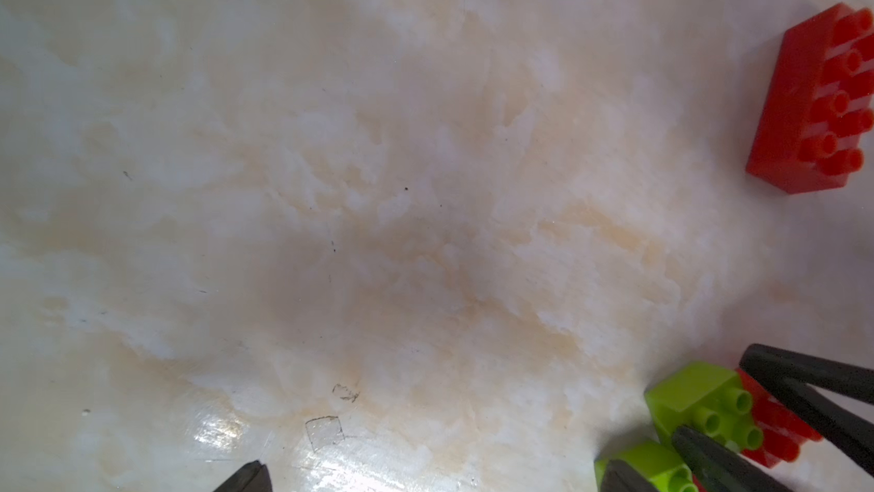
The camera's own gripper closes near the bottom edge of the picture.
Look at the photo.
Input: Estimate how much forward motion is left before the fingertips draw level with the green brick at pixel (701,398).
Output: Roughly 4.5 centimeters.
Input: lateral offset of the green brick at pixel (701,398) from the end effector's fingertips.
Output: 11.0 centimeters right.
